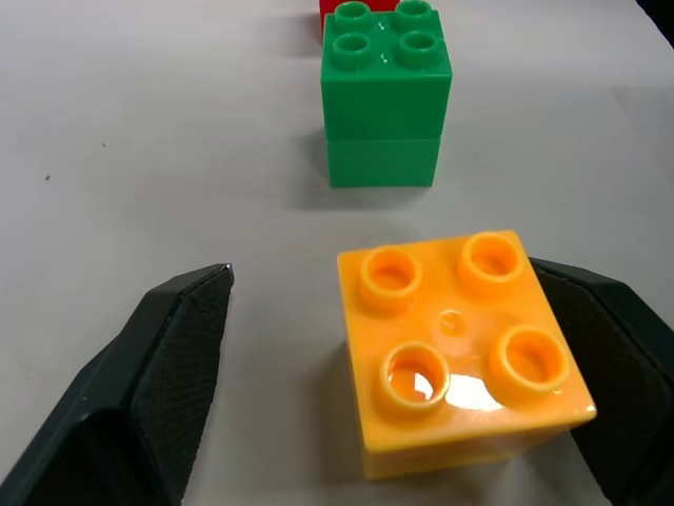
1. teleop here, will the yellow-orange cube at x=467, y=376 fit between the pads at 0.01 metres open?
No.
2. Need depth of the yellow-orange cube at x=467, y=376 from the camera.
That's 6.3 centimetres.
